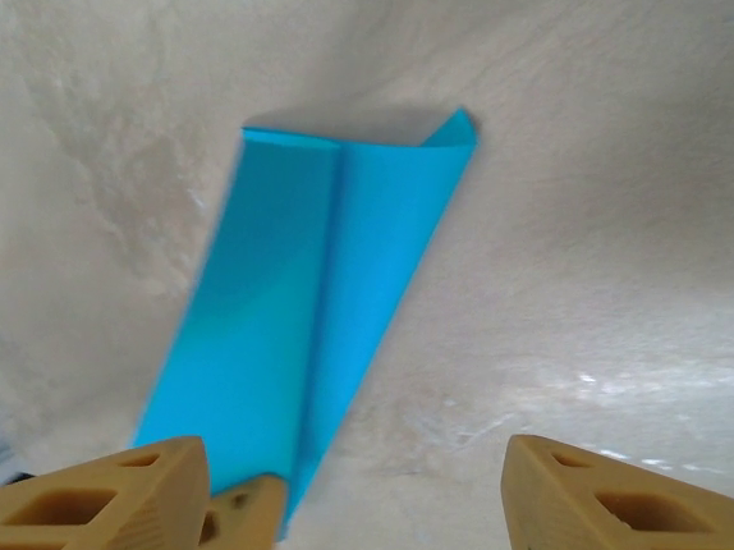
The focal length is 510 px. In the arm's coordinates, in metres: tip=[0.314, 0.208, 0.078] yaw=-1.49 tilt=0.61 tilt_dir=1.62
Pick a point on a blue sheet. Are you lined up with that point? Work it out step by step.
Blue sheet: pixel (327, 223)
Where the gripper would land if lowered vertically: (492, 313)
Gap right in the image ~ -0.056 m
Gap up in the image ~ 0.017 m
Image right, in the arm's axes = (cos(yaw), sin(yaw)) = (cos(-1.49), sin(-1.49)) = (0.081, -0.997)
Image up, in the arm's axes = (-sin(yaw), cos(yaw)) = (0.997, 0.081)
Move = gap right * image right + gap up * image up = -0.056 * (0.081, -0.997) + 0.017 * (0.997, 0.081) = (0.012, 0.057) m
Goal = tip + move = (0.314, 0.208) + (0.012, 0.057) = (0.326, 0.265) m
Distance to move = sqrt(0.012**2 + 0.057**2) = 0.058 m
Lined up (within 0.02 m)? 0.058 >= 0.02, so no
